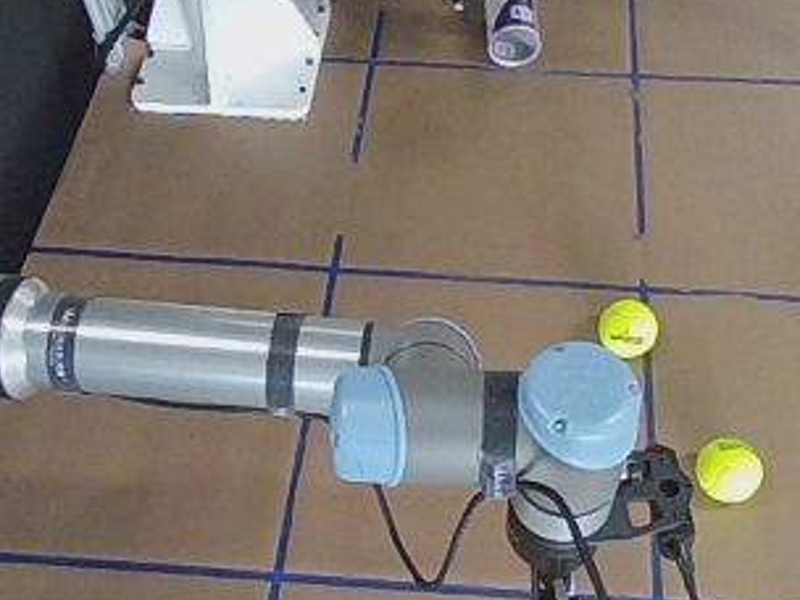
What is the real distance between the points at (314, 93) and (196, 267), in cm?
33.7
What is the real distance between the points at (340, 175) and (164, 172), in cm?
24.6
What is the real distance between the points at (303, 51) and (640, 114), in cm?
51.0
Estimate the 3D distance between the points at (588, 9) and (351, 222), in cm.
56.6
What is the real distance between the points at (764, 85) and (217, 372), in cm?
104.3
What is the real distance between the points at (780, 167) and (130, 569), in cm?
98.4
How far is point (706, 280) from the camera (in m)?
1.245
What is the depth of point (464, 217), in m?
1.305
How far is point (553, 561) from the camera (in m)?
0.717
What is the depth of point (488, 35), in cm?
148.6
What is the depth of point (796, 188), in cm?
133.8
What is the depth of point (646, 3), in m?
1.564
